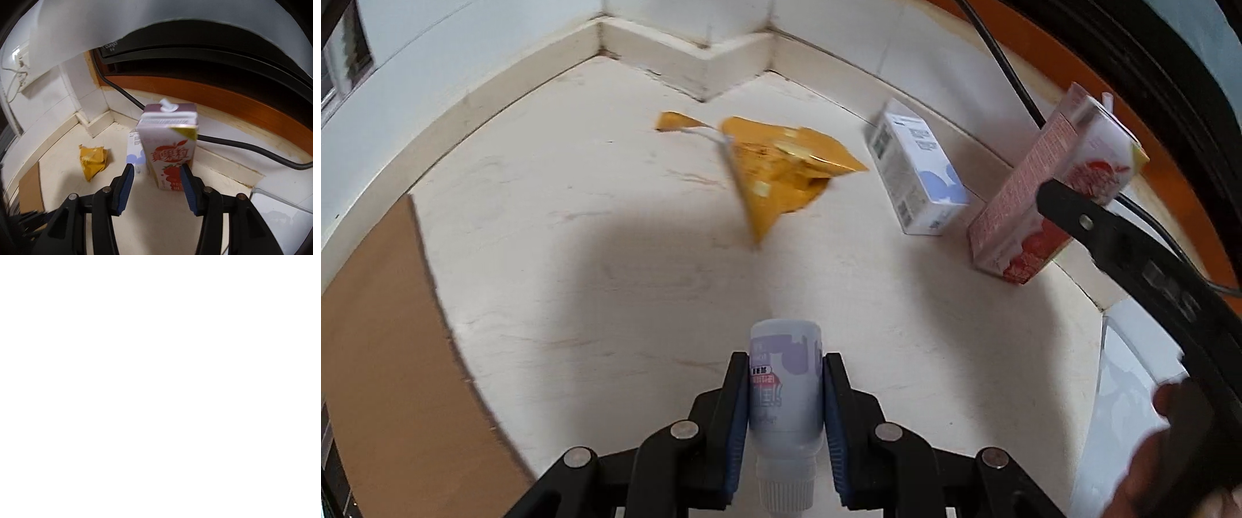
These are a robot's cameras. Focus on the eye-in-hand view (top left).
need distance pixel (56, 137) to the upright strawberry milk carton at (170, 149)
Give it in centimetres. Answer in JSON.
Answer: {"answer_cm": 45.5}
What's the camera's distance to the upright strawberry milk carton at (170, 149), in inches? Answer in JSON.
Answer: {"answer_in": 4.4}
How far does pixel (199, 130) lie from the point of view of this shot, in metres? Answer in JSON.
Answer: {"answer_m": 0.166}
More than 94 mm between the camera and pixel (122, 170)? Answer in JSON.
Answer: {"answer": true}
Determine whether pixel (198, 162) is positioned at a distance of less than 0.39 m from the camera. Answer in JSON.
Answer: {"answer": true}
